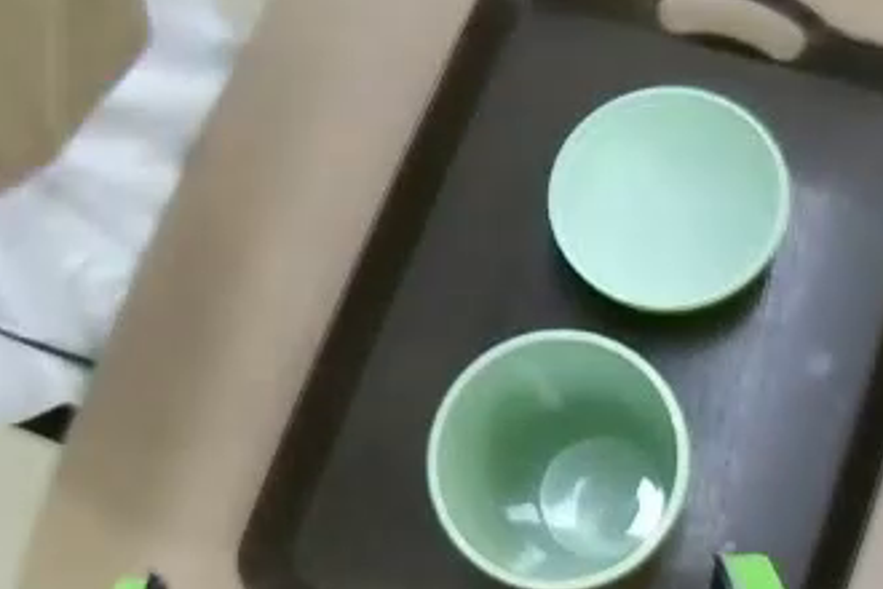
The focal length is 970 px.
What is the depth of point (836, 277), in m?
0.483
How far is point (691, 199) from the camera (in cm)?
45.9
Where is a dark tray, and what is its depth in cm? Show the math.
Position in the image: (790, 376)
Opposite edges: (364, 249), (880, 471)
Size in pixels = √((880 - 364)² + (471 - 249)²) = 562 px
Actual size ≈ 28.8 cm
Distance = focal length · actual size / size in pixels = 970 · 28.8 / 562 = 49.7 cm
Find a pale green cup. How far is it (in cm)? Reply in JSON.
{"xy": [565, 493], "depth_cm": 47.5}
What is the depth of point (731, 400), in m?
0.475
